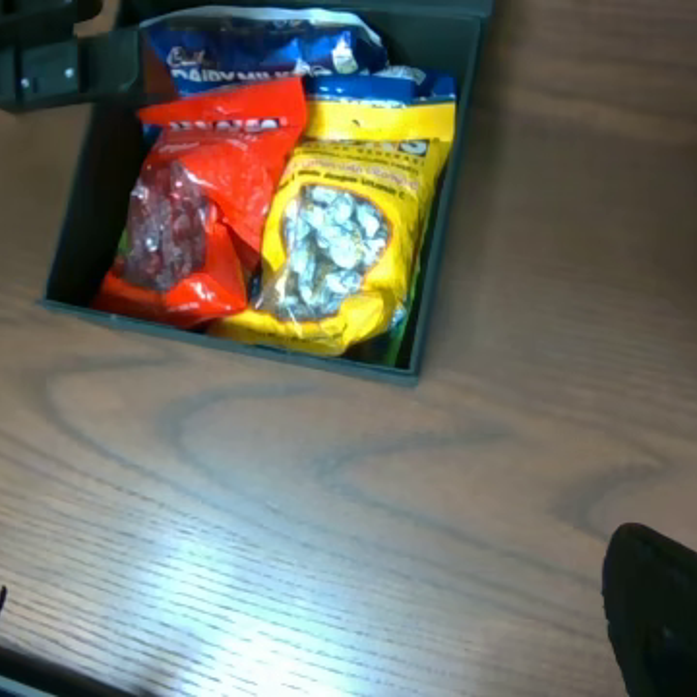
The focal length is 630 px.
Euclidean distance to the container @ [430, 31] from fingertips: 30.5 cm
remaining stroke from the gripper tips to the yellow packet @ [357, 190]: 25.3 cm
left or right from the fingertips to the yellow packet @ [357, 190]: right
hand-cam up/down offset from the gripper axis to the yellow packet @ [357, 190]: up 1.0 cm
